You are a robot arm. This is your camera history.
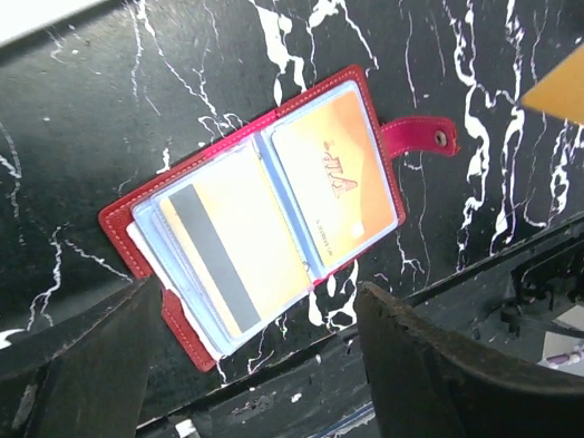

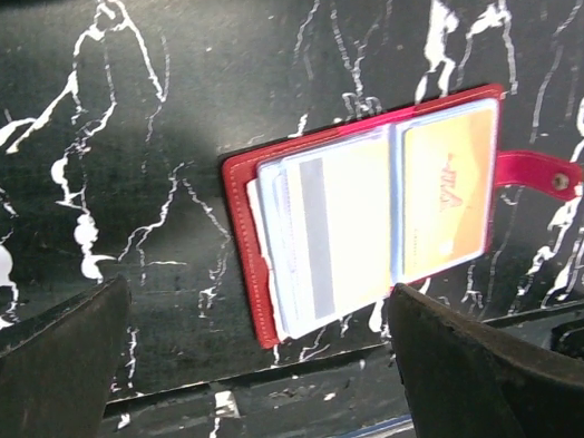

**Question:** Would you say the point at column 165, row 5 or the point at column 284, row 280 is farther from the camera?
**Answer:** The point at column 284, row 280

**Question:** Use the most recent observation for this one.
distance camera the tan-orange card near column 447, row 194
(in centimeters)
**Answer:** 24.0 cm

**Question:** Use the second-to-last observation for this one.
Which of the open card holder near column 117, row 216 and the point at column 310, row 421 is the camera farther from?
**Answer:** The point at column 310, row 421

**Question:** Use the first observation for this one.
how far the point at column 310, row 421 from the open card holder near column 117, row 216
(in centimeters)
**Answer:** 19.5 cm

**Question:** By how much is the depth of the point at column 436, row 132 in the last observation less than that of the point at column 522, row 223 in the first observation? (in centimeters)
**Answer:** 14.5 cm

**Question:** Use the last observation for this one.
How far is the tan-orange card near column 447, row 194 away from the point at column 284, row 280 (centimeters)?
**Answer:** 10.1 cm

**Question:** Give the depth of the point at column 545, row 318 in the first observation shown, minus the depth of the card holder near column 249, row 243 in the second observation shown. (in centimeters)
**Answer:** 20.5 cm

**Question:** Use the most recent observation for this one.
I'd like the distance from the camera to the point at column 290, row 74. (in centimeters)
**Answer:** 18.7 cm

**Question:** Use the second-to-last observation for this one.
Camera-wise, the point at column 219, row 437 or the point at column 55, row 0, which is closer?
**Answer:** The point at column 55, row 0

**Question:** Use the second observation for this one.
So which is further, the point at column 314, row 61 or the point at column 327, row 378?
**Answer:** The point at column 327, row 378

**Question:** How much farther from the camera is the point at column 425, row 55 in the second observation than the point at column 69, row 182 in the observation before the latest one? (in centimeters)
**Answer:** 3.3 cm

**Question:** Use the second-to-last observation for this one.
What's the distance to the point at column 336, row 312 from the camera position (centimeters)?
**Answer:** 28.0 cm

